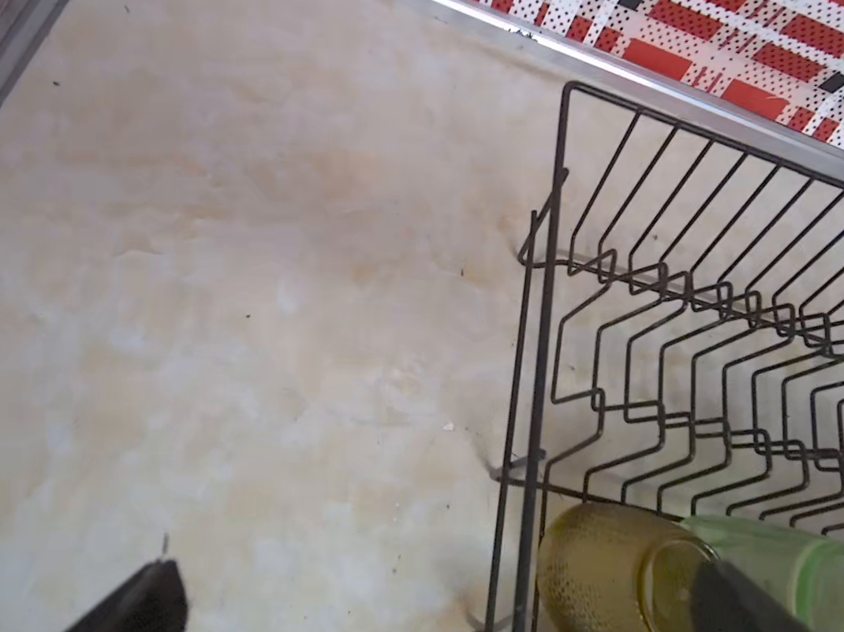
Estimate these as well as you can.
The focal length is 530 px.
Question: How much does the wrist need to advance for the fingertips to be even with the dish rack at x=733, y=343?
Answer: 295 mm

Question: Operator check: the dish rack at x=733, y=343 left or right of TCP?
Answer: right

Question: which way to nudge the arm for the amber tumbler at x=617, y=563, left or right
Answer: right

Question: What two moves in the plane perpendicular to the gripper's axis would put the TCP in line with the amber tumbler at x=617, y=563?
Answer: right by 86 mm / down by 128 mm

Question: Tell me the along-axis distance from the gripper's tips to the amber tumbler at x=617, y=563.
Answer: 104 mm

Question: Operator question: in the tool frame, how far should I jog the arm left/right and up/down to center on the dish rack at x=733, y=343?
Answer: right by 240 mm / down by 137 mm

